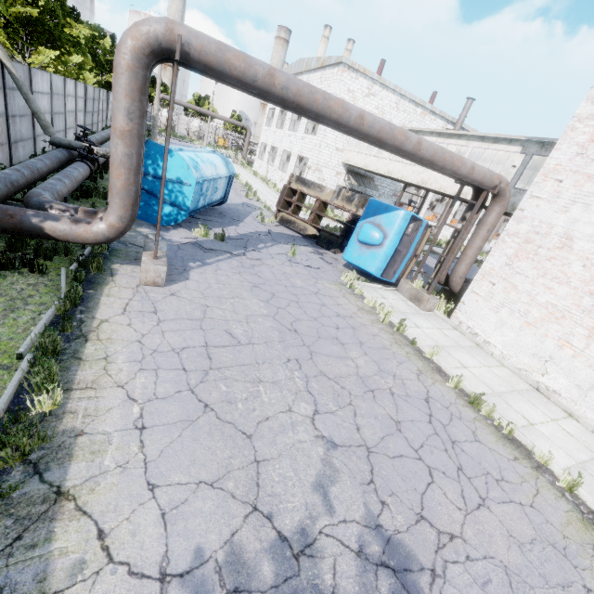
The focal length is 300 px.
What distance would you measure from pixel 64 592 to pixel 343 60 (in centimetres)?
2926

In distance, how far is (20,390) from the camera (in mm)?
4086

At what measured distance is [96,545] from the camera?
2.94m

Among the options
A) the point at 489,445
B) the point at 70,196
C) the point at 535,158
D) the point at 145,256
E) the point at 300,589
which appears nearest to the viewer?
the point at 300,589

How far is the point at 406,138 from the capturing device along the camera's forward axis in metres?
8.03

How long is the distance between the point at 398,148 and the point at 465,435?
7269 mm

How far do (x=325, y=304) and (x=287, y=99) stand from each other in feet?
18.5

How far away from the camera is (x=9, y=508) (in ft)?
9.80

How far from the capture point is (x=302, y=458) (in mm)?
4477

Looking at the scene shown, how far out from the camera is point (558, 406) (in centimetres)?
830

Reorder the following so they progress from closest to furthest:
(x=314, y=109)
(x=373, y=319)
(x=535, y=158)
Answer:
(x=314, y=109), (x=373, y=319), (x=535, y=158)

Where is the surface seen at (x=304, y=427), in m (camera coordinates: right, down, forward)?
(0.13, 2.20, 5.00)

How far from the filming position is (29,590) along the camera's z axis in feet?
8.39

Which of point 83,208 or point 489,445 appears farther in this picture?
point 83,208

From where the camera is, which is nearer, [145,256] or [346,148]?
[145,256]

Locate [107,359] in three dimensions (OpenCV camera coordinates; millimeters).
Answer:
(-3190, 1053, 4992)

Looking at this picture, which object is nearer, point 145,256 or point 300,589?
point 300,589

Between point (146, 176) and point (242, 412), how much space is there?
30.9 feet

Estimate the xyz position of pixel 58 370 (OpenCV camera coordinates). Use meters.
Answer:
(-3.40, 1.05, 4.23)

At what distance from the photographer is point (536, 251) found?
9.27 m

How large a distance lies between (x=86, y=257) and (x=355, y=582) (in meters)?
8.57

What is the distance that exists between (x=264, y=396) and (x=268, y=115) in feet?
137

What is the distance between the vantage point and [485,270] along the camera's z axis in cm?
1060
